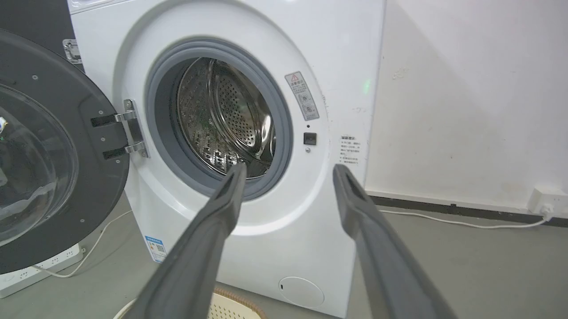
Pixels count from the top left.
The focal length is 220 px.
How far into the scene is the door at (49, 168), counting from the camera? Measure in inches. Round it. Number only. 17
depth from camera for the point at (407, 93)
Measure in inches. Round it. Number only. 29
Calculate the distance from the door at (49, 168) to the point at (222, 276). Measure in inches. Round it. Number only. 18
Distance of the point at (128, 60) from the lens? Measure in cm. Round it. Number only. 44
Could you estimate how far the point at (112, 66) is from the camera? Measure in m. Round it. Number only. 0.45
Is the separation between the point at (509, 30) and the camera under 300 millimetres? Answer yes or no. No.
